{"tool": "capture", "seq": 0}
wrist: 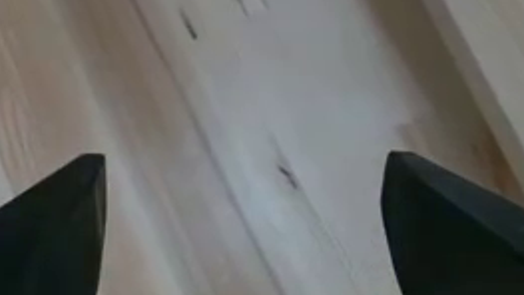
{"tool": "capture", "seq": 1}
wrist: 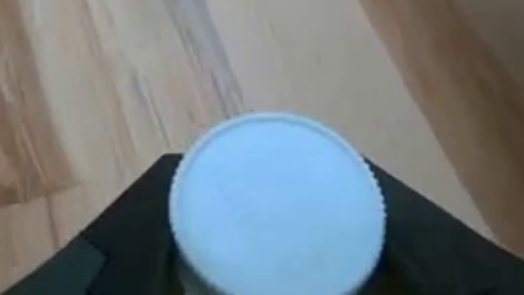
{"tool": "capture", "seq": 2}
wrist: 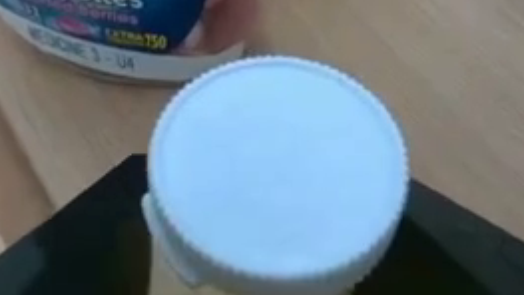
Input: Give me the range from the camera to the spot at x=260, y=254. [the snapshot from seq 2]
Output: 68 mm
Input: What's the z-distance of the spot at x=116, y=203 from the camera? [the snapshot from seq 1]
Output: 84 mm
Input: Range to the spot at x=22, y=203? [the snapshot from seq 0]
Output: 83 mm
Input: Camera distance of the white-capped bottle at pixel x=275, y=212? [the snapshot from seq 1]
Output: 78 mm
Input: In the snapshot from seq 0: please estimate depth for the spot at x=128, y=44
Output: 271 mm
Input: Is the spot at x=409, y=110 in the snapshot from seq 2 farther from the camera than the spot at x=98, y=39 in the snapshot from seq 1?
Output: No
